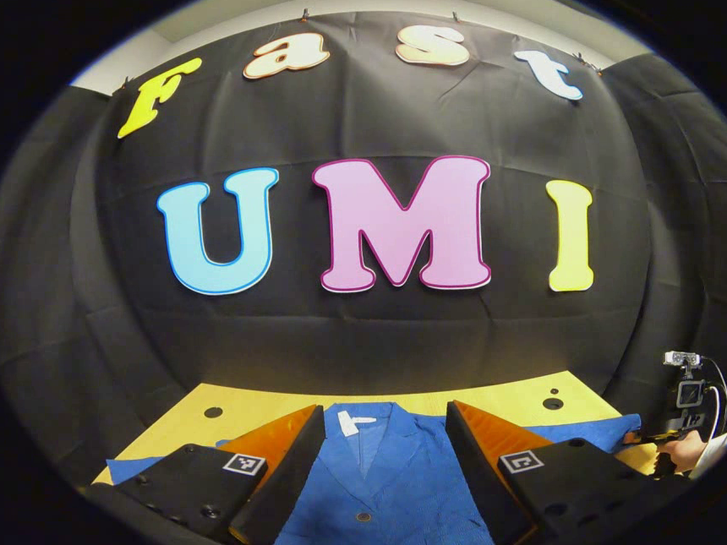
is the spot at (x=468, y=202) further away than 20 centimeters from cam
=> Yep.
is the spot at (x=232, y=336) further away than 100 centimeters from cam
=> Nope.
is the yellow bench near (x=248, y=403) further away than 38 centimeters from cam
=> Yep.
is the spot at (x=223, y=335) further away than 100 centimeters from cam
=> Nope.
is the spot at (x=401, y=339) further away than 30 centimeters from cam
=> Yep.
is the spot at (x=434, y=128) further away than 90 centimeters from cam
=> Nope.
